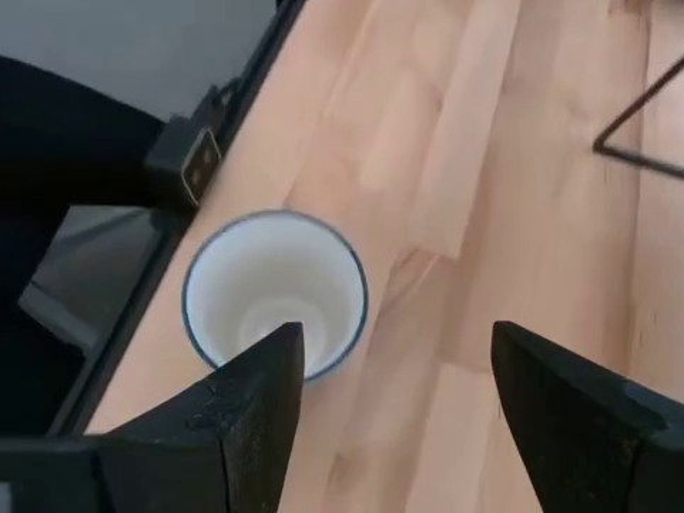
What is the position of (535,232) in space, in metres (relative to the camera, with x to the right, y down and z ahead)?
(0.154, -0.019, 0.367)

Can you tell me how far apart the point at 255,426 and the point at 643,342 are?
1.195ft

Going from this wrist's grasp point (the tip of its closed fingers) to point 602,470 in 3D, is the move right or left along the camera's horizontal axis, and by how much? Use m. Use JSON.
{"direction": "right", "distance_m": 0.023}

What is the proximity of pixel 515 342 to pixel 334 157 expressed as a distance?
0.986 feet

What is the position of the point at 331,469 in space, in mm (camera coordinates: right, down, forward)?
(-7, 133, 289)

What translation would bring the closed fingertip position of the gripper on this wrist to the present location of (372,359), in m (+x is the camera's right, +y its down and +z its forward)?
(0.006, 0.051, 0.209)

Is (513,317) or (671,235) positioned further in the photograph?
(671,235)

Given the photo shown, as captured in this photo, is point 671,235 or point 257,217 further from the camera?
point 671,235

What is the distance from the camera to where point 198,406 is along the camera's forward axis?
67mm

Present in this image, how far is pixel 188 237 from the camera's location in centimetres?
33.8

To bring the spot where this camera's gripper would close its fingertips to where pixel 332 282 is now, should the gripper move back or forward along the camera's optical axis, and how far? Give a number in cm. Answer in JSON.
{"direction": "forward", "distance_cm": 14.6}

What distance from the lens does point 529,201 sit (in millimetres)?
377

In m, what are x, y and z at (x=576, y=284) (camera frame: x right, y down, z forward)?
(0.182, 0.022, 0.353)

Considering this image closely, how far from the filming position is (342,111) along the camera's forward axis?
1.286ft

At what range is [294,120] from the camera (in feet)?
1.261

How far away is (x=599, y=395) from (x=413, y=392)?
0.253 m

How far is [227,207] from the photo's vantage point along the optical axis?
35.0cm

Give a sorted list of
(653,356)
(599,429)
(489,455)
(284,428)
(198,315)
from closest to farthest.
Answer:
(599,429)
(284,428)
(198,315)
(489,455)
(653,356)

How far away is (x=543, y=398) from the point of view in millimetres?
82

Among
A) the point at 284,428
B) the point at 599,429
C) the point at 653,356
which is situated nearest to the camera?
the point at 599,429

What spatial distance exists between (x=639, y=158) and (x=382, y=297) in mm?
272

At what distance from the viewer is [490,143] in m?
0.395

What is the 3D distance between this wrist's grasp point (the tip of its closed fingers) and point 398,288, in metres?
0.231

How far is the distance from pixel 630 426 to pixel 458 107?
38.4 centimetres

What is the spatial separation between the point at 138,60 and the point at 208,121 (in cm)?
102.9

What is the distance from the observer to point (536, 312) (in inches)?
13.44

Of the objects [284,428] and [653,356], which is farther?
[653,356]
